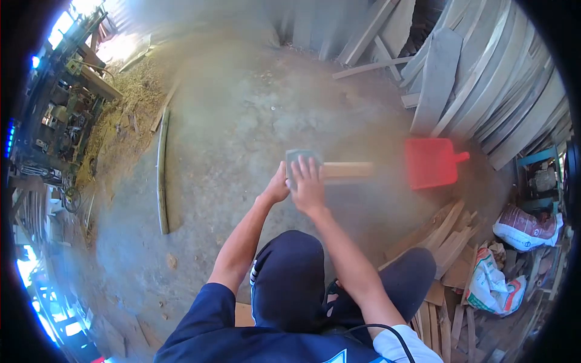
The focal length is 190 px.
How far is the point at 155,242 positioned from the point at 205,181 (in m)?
0.41

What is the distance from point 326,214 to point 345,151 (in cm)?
42.2

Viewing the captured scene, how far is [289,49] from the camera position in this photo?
86.3cm

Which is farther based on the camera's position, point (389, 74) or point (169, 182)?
point (389, 74)

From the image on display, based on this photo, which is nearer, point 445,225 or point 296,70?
point 445,225

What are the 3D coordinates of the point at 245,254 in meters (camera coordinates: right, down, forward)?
(-0.112, 0.159, 0.391)

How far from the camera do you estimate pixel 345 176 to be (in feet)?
2.55

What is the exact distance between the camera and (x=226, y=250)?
0.38m

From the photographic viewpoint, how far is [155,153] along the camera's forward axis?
75.3 cm

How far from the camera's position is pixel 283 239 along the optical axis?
388 mm

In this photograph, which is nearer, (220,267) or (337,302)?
(220,267)

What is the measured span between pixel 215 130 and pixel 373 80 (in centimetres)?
88.6

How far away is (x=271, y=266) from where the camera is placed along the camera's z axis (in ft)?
1.17

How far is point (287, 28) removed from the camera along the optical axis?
0.83 meters

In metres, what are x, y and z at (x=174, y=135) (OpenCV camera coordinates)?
(-0.613, -0.247, 0.782)

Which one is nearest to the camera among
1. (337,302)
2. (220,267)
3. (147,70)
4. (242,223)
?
(220,267)

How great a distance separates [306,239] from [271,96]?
2.348 ft

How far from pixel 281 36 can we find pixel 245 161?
2.561 feet

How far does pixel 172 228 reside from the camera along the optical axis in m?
0.71

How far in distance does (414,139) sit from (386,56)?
1.685 ft

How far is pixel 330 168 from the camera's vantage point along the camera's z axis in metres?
0.78

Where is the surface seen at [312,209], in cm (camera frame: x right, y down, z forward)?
(4.4, 6.6, 48.3)

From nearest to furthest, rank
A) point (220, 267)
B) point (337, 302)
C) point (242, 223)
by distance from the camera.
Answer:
point (220, 267) → point (242, 223) → point (337, 302)
